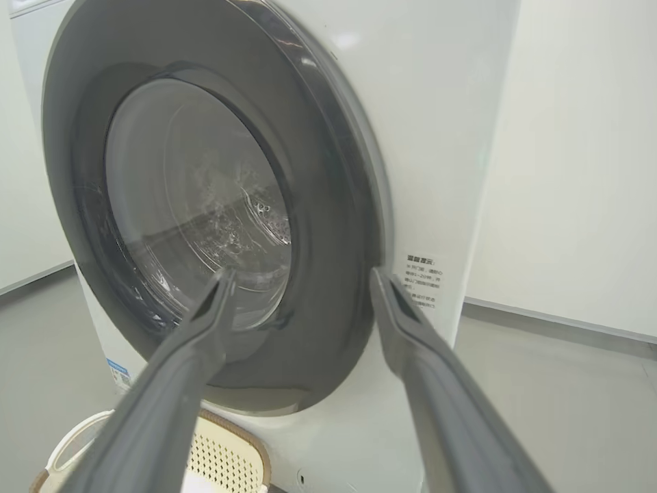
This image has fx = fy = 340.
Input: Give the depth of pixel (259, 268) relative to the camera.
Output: 39.5 cm, roughly.
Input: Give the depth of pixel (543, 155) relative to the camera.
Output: 83.1 cm, roughly.
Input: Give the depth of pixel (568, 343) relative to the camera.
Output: 96.9 cm, roughly.
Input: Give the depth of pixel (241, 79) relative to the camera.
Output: 28.3 cm, roughly.
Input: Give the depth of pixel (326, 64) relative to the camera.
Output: 26.6 cm, roughly.
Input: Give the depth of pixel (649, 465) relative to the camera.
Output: 61.1 cm, roughly.
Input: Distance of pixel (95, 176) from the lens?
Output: Approximately 42.8 cm.
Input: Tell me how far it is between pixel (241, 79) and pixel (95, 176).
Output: About 28.7 cm apart.
